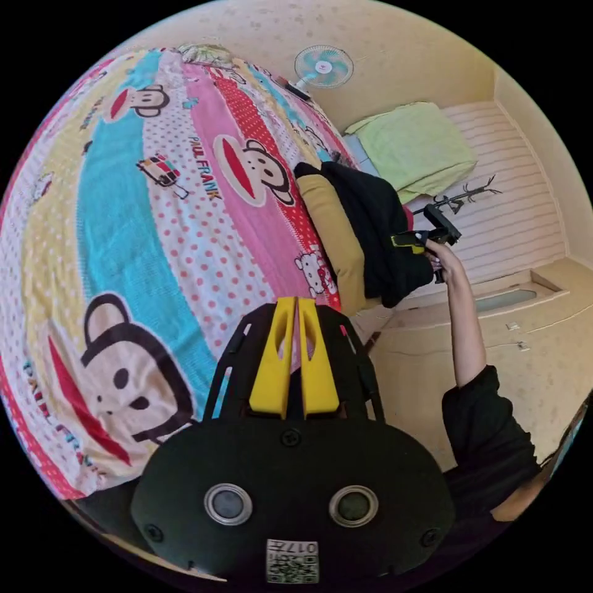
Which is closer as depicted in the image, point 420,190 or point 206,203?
point 206,203

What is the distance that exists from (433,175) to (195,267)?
197.0cm

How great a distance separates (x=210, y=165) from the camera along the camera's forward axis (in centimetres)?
18.8

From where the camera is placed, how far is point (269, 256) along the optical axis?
0.227 m

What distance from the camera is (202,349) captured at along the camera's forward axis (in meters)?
0.149

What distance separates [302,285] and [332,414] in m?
0.206

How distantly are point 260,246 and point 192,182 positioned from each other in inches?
5.11

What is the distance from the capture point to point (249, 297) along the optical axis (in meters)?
0.195

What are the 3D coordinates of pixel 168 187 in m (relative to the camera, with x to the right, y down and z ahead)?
(-0.157, -0.138, 0.144)

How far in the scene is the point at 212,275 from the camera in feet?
0.559

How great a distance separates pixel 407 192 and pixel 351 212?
1.668 metres

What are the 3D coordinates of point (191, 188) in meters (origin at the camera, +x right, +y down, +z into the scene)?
(-0.137, -0.145, 0.165)

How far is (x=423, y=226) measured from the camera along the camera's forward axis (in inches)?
59.67

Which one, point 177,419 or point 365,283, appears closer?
point 177,419

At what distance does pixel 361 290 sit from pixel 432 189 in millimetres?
1831

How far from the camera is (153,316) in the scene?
0.123 metres

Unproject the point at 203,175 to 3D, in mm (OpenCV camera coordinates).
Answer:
(-132, -175, 179)

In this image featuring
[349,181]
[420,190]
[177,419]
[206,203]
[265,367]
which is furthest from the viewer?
[420,190]

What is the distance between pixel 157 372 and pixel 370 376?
0.165m

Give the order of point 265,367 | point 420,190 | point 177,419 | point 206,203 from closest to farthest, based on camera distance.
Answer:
point 265,367 < point 177,419 < point 206,203 < point 420,190

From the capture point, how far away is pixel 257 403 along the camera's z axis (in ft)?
0.202

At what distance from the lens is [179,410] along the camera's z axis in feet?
0.391

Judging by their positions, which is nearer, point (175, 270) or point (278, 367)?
point (278, 367)
